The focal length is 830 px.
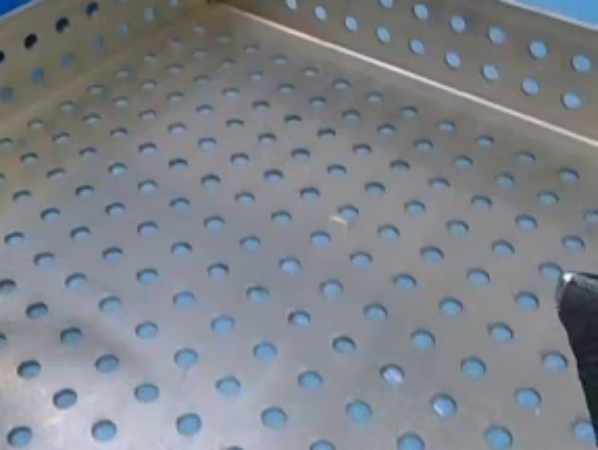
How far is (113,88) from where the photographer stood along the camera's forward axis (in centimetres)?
30.5

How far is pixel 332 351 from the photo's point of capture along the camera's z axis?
0.733 ft

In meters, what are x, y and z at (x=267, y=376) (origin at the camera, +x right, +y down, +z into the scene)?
(-0.009, 0.040, 0.217)

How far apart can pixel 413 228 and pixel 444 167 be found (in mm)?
31

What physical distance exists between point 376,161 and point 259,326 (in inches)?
3.16

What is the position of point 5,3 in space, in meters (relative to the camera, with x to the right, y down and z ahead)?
(-0.113, -0.086, 0.301)

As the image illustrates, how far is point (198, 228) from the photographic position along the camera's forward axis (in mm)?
253

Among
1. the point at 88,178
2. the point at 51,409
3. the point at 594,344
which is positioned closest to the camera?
the point at 594,344

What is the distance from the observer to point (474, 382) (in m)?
0.219

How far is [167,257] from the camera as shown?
244 millimetres

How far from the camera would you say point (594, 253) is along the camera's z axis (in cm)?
25.3

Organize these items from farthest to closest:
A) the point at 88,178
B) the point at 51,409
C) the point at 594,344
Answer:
the point at 88,178
the point at 51,409
the point at 594,344

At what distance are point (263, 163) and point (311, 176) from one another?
17 millimetres

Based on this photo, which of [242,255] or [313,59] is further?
[313,59]

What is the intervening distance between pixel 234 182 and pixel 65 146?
62 mm

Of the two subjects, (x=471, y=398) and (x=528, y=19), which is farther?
(x=528, y=19)

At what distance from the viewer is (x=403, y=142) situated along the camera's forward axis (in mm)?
288

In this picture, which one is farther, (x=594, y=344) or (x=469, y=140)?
(x=469, y=140)

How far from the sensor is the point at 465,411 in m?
0.213

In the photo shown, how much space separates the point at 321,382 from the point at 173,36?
17.5 centimetres

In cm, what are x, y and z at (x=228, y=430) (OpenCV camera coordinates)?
(-1.8, 5.1, 20.5)

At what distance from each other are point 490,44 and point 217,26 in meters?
0.111

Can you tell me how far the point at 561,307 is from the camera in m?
0.105
